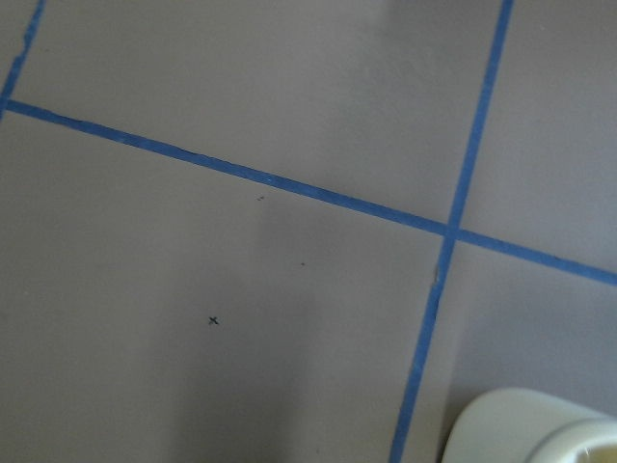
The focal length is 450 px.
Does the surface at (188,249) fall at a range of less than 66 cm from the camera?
Yes.
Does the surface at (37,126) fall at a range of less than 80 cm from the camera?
Yes.
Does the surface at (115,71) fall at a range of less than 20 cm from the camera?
No.
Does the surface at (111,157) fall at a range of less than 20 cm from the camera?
No.
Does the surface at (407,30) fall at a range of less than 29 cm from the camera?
No.
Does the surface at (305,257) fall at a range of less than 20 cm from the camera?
No.
